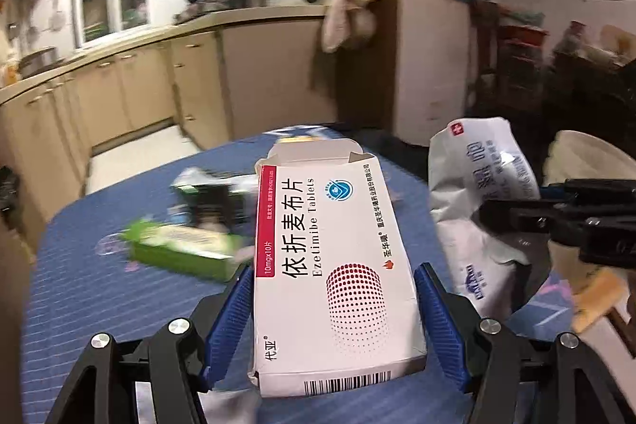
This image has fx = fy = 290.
Operator: Moving the green box at [182, 252] which way, right or left, would make it more off-centre in the picture?
a: left
b: right
Robot: a
Operator: To spot the green box at [182, 252] near the beginning of an edge-to-edge sweep of the photo, should the sweep begin at the left or right edge?
a: left
b: right
Robot: a
